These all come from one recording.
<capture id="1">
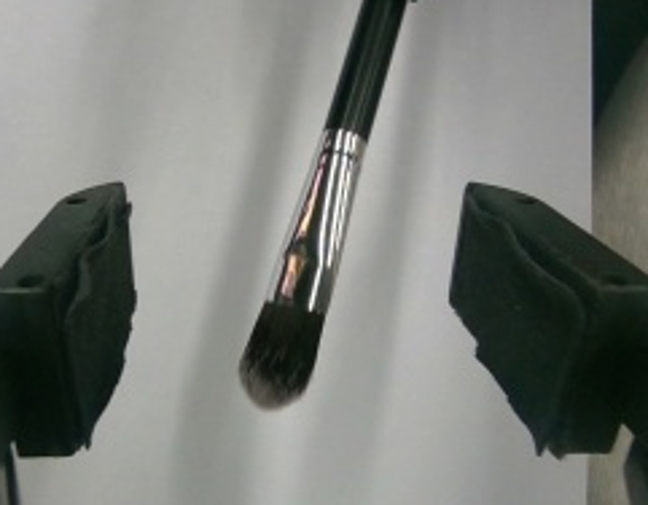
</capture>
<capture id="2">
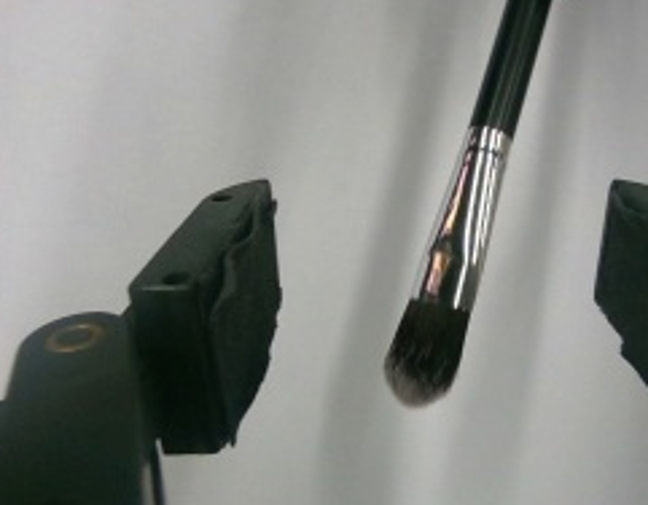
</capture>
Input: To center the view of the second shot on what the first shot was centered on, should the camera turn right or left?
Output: Right
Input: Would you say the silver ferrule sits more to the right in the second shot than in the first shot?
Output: Yes
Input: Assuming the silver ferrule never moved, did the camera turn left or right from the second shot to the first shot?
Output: Right
